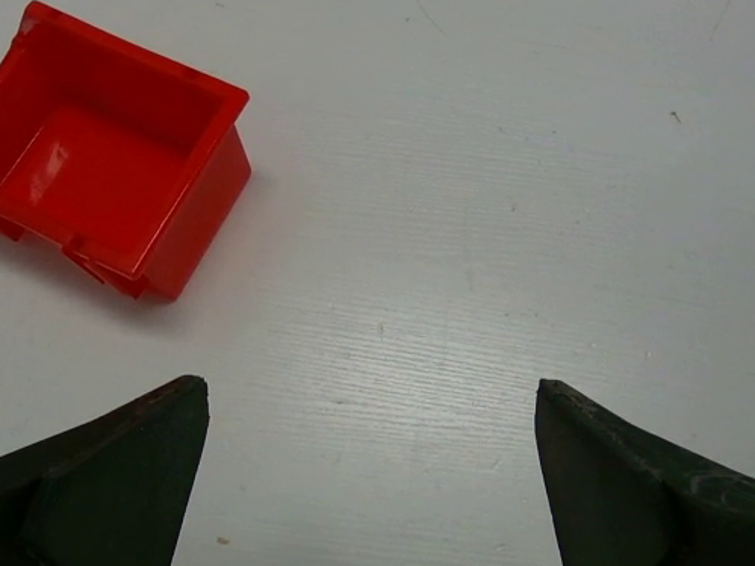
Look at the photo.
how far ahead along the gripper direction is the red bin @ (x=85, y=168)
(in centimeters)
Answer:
24 centimeters.
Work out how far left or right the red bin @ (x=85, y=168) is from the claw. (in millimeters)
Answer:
Should be 198 millimeters left.
